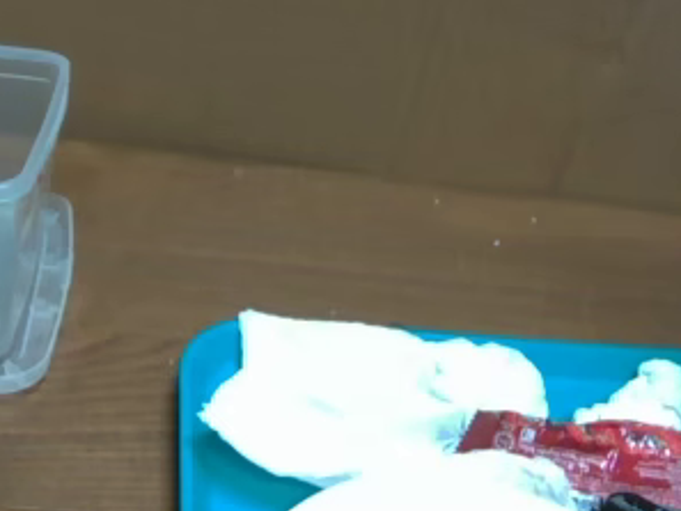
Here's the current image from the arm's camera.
1. The spot at (136,445) vs the spot at (384,79): is the first one nearer the camera? True or false?
True
2. What's the 3D distance the spot at (136,445) to the spot at (404,282) in centimetres? Leave out the unit.
22.8
3. Depth of the spot at (556,211) from the viewer in centimetres? Leave out the unit.
65.0
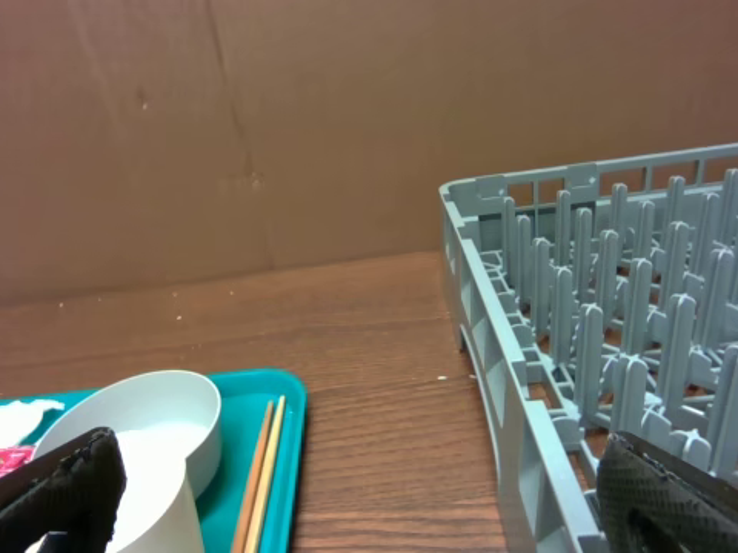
4. The spot at (339,460) vs the spot at (54,331): is the first one nearer the camera? True or false?
True
5. What's the 3D distance the spot at (54,331) to the spot at (77,174) in centimetres? Leave out the unit.
19.0
6. Depth of the spot at (71,258) from the viewer in centimetres? Leave out the unit.
64.5
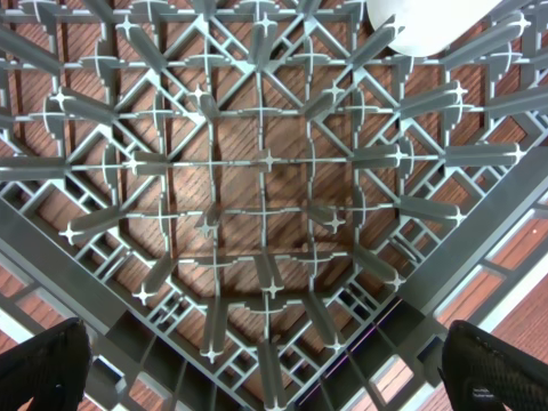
7. The spot at (399,94) vs the spot at (14,176): is the first one nearer the camera? True or false?
False
8. What's the 3D distance the spot at (381,151) to the spot at (537,191) in centimetres? Leave out the unit.
11.6
9. Depth of the spot at (381,151) from the viewer in centimetres? Leave out the unit.
24.7
